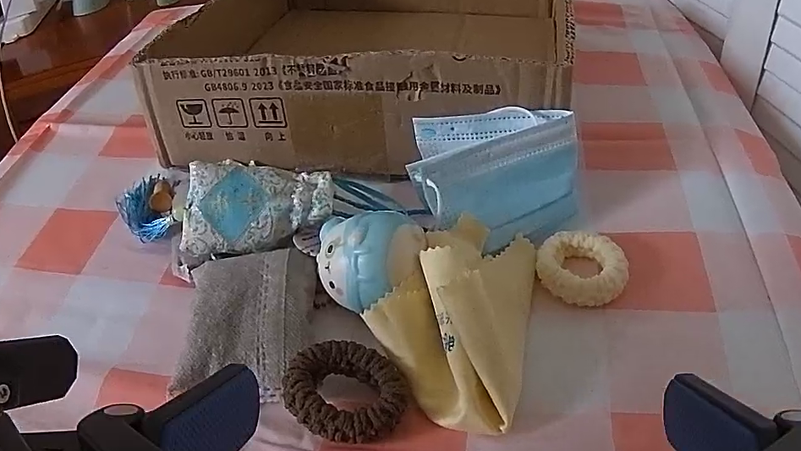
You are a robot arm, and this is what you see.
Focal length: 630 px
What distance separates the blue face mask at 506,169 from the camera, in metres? About 0.300 metres from the camera.
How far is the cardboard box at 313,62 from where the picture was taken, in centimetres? 31.4 centimetres from the camera.
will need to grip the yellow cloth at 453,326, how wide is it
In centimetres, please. 6.7 centimetres
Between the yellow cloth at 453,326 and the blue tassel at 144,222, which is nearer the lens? It's the yellow cloth.
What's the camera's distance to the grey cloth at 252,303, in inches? 10.3 inches from the camera.
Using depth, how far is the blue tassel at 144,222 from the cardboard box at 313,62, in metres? That's roughly 0.135 metres.
